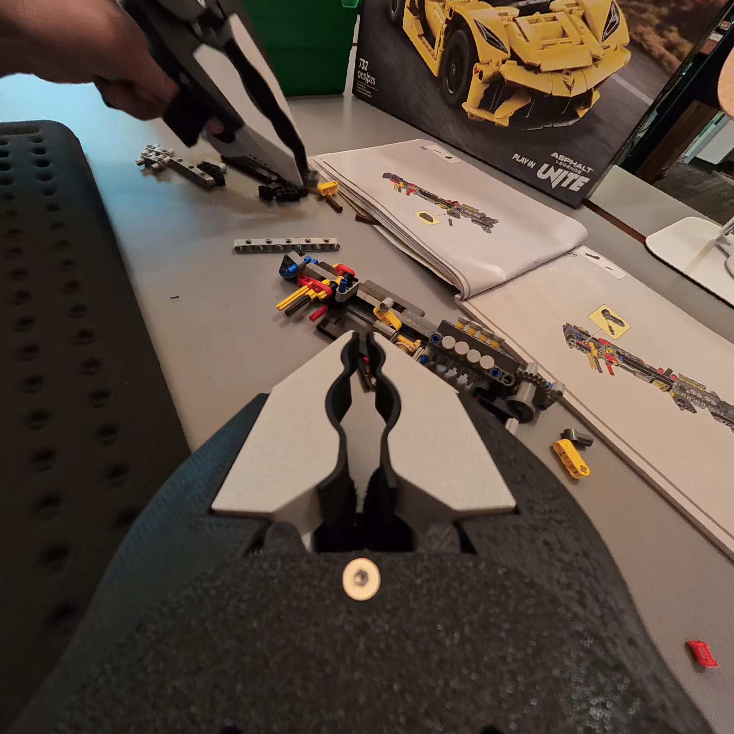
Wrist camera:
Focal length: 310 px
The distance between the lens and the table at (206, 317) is 213 mm.
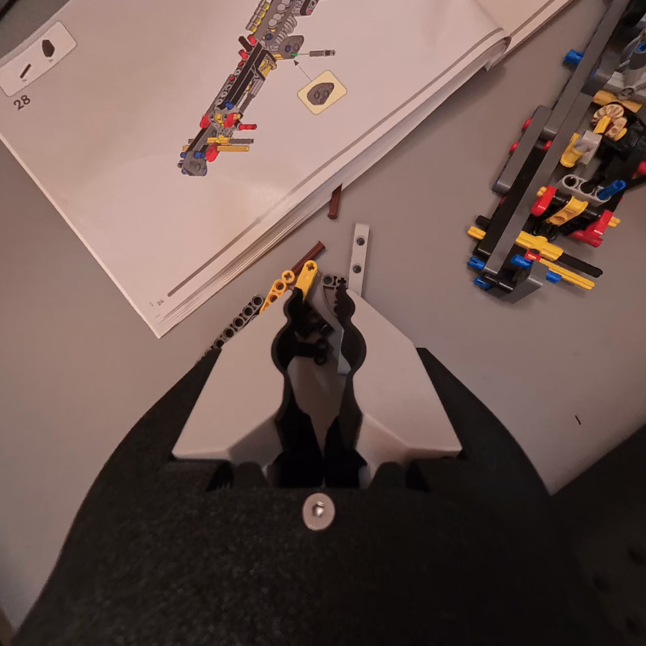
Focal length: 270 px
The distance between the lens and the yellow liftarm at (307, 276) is 152 mm.
